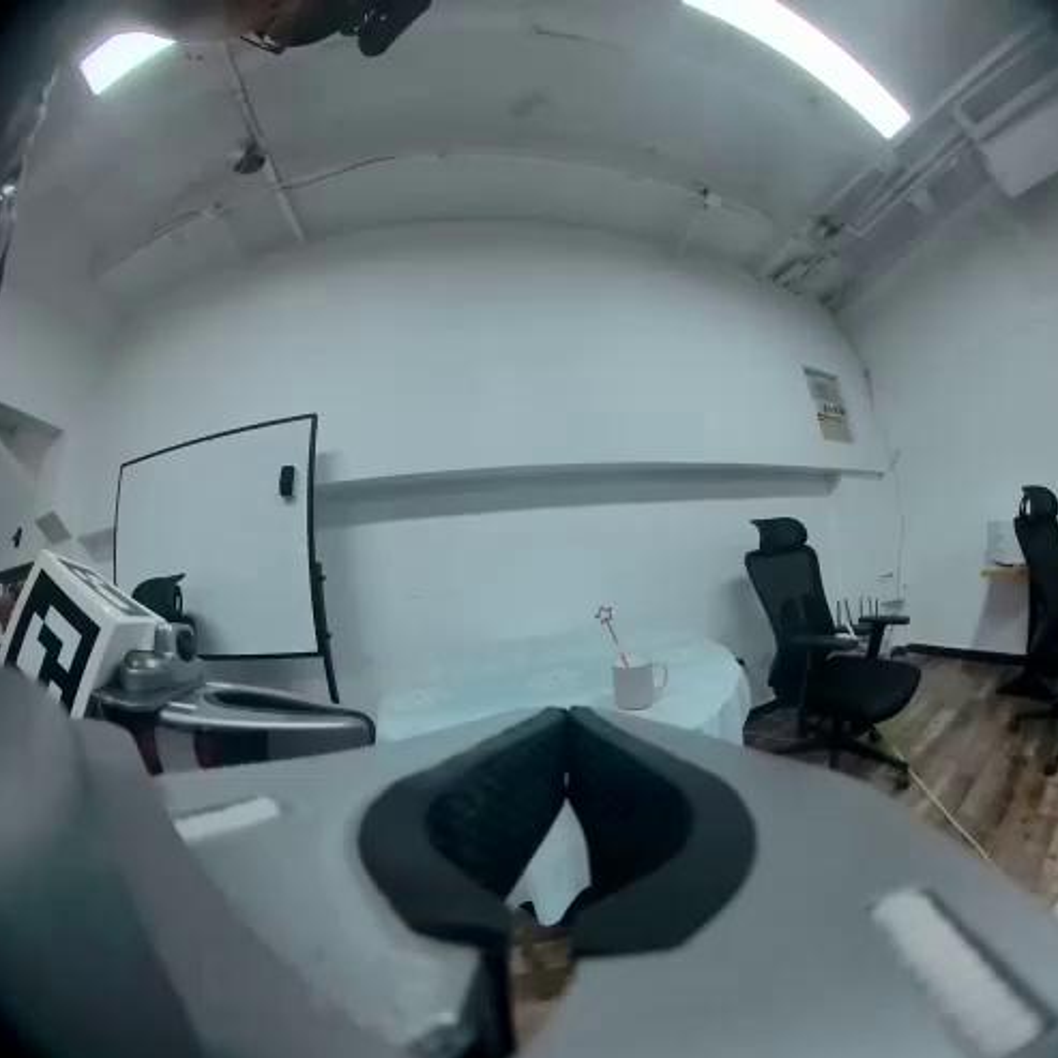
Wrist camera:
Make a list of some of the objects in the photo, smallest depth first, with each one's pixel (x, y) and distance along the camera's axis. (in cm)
white mug: [636, 687], 61.4 cm
white desk: [707, 692], 64.3 cm
black office chair: [807, 677], 99.0 cm

